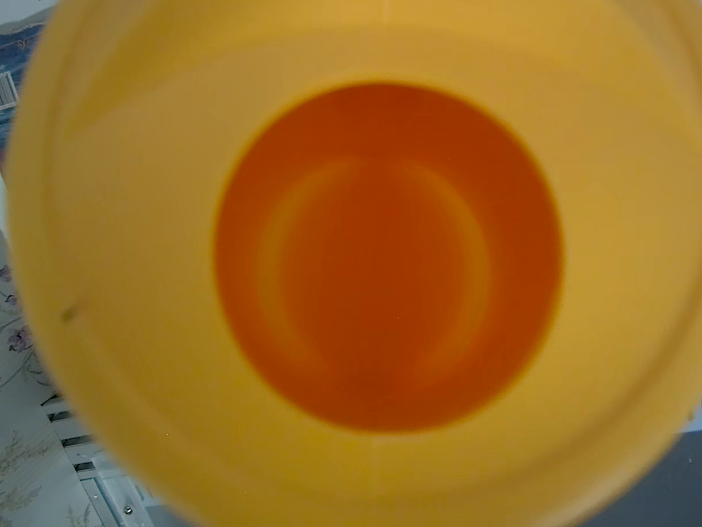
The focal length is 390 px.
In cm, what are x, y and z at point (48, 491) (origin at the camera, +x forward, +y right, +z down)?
(42.0, -29.8, 20.9)

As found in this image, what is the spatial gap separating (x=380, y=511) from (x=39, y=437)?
1.584 ft

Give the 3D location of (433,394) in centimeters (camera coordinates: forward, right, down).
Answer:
(17.9, 3.8, 5.5)

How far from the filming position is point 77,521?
442 millimetres

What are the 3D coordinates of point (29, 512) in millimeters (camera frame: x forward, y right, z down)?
(402, -301, 217)

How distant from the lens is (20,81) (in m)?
0.295

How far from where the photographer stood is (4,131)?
1.033 ft

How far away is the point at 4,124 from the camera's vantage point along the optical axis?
0.313 meters

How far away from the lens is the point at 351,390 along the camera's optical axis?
184mm

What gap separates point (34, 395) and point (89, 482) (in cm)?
10.6

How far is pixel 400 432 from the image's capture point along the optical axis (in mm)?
175

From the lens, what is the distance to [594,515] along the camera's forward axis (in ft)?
1.133

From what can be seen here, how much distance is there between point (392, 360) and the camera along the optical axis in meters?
0.181

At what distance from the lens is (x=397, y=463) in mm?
166
